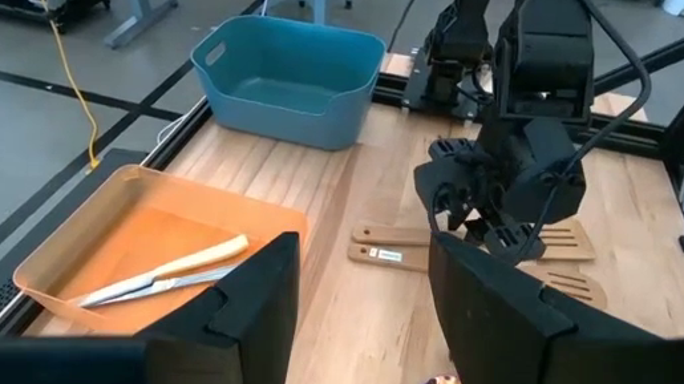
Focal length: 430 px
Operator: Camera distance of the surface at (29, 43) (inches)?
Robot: 98.0in
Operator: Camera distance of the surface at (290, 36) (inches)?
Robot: 28.5in
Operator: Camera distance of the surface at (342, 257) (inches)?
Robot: 20.9in
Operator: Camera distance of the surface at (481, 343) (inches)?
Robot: 3.1in
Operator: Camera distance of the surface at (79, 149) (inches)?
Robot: 73.9in
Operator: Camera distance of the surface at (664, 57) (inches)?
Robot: 23.1in
